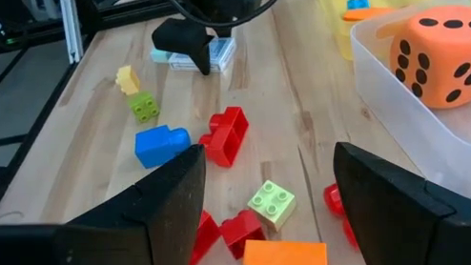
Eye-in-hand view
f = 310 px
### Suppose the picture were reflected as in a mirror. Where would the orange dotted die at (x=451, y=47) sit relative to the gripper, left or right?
left

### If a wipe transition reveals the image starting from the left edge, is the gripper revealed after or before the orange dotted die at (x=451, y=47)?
before

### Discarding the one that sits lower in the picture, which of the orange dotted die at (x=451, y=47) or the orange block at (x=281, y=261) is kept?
the orange dotted die

